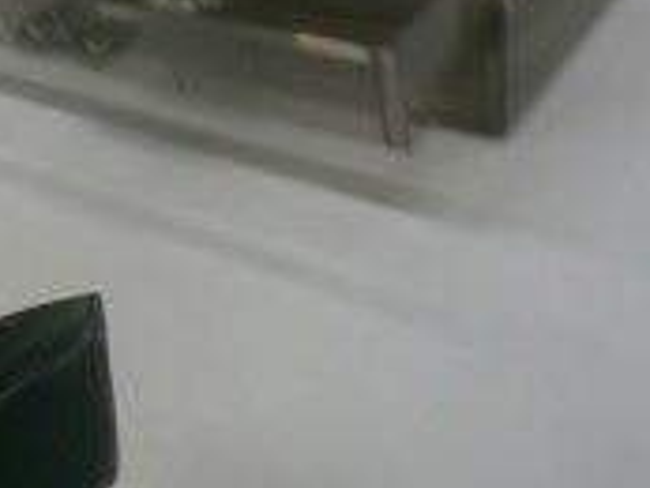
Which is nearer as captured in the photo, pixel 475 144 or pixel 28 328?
pixel 28 328

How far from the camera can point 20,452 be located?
0.073m

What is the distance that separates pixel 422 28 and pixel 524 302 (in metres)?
0.078

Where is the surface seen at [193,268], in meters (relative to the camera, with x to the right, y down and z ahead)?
(-0.038, 0.008, 0.249)

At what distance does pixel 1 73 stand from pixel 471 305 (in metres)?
0.238

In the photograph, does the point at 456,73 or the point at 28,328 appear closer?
the point at 28,328

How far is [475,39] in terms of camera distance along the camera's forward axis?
0.243 metres

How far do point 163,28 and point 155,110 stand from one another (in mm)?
82

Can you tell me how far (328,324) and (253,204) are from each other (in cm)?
6.1

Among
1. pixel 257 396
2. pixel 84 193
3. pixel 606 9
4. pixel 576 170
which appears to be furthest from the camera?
pixel 606 9

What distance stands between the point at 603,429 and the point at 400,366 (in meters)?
0.053

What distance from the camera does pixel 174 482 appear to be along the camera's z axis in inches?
7.59

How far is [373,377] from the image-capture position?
0.207m

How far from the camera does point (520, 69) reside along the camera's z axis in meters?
0.268

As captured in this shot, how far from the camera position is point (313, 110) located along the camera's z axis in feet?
0.743

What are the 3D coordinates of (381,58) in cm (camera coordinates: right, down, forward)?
(1.4, -4.5, 20.2)

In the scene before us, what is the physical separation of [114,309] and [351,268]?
68 mm

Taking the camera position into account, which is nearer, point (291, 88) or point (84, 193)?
point (291, 88)

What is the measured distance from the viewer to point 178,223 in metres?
0.266

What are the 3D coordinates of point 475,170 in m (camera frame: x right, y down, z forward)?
(0.050, -0.024, 0.265)

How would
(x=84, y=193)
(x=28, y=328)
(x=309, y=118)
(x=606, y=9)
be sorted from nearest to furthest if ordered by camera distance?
(x=28, y=328)
(x=309, y=118)
(x=84, y=193)
(x=606, y=9)

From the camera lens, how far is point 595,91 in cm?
29.1

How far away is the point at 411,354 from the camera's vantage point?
0.691ft
